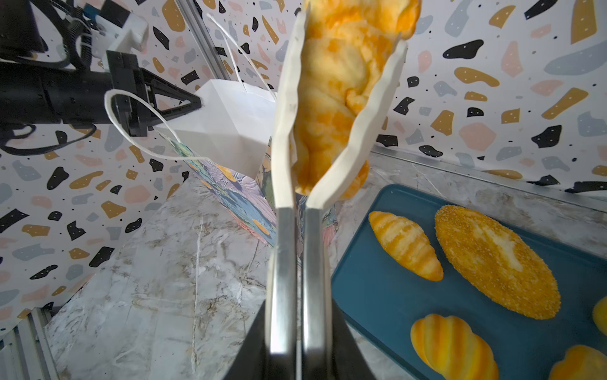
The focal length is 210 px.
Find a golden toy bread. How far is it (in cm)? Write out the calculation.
Position in the image: (490, 255)
Opposite edges: (476, 287), (518, 236)
Apparent size = sqrt((518 - 476)**2 + (287 - 236)**2) = 66 px
Physical size ~ 9.2 cm
Depth = focal length * physical size / apparent size = 210 * 9.2 / 66 = 29.3 cm
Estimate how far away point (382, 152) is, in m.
0.537
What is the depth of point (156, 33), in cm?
54.2
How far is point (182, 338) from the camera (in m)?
0.387
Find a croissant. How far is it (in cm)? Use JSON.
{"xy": [454, 351], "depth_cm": 25.4}
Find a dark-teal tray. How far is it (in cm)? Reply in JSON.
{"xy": [384, 297], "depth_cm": 34.3}
